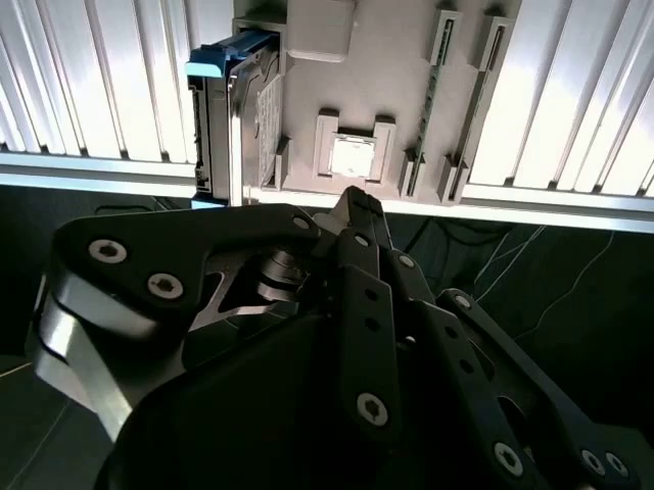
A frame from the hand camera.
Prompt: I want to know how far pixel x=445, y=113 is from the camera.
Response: It's roughly 33.0 centimetres from the lens.

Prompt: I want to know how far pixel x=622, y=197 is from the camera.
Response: It's roughly 36.6 centimetres from the lens.

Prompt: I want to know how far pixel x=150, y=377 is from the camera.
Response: It's roughly 7.3 centimetres from the lens.

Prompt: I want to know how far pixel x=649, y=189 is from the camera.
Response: It's roughly 35.9 centimetres from the lens.

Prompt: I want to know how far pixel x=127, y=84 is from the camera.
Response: It's roughly 34.2 centimetres from the lens.

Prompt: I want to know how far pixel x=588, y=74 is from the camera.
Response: It's roughly 31.3 centimetres from the lens.

